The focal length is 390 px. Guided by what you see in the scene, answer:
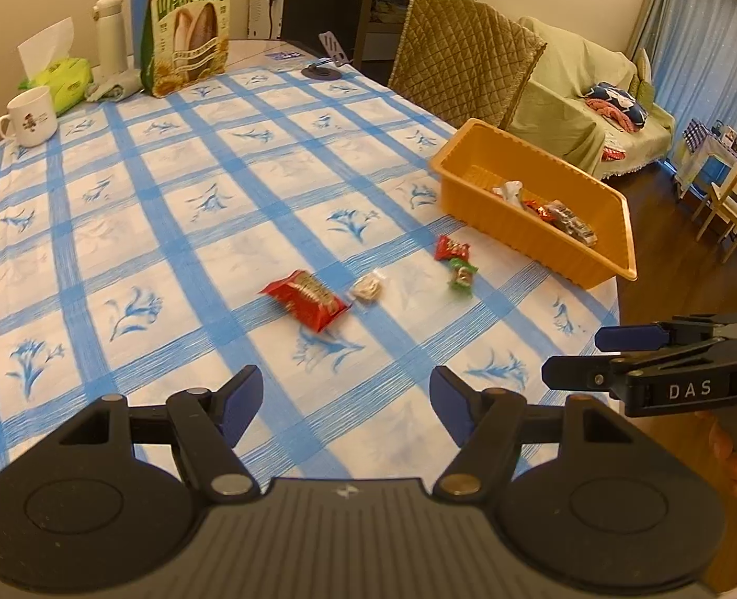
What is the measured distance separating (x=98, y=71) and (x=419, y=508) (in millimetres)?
970

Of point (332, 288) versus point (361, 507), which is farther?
point (332, 288)

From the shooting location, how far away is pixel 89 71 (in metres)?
0.510

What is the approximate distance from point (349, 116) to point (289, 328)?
424 millimetres

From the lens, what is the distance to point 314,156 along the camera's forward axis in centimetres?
49.3

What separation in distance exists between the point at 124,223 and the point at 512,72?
0.952 m

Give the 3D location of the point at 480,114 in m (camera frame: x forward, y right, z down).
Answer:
(0.958, 0.315, -0.503)

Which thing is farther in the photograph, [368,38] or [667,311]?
[368,38]

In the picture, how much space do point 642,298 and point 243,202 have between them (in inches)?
79.28

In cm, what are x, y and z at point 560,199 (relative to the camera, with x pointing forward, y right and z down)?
(52.4, 29.2, -14.7)

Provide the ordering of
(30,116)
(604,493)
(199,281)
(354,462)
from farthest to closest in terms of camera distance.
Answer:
(30,116)
(199,281)
(354,462)
(604,493)

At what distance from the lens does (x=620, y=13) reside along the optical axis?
2.337 metres

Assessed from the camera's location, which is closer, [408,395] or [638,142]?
[408,395]

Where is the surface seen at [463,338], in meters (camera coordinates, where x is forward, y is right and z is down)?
(0.346, 0.086, 0.035)

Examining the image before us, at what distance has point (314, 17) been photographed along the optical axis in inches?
38.41

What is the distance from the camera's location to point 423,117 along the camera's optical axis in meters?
0.640

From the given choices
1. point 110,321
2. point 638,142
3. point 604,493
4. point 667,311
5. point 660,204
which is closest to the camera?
point 604,493

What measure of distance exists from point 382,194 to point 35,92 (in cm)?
59.9

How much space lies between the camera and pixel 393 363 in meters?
0.316

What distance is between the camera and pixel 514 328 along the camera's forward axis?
36.6 centimetres

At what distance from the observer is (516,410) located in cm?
8.9

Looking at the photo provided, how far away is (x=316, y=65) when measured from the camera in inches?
27.69

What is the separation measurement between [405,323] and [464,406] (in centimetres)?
24.2
